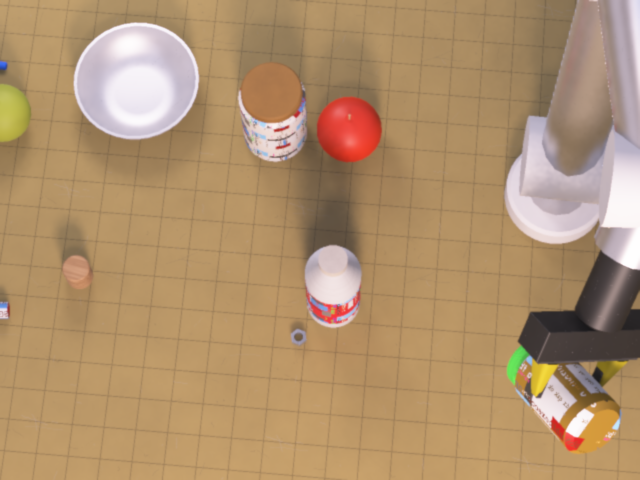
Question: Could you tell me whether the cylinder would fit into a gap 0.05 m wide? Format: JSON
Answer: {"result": true}

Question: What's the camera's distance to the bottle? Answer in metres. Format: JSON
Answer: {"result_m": 1.77}

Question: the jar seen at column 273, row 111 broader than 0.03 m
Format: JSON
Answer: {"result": true}

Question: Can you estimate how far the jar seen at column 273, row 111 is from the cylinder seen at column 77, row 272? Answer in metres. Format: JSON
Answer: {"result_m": 0.28}

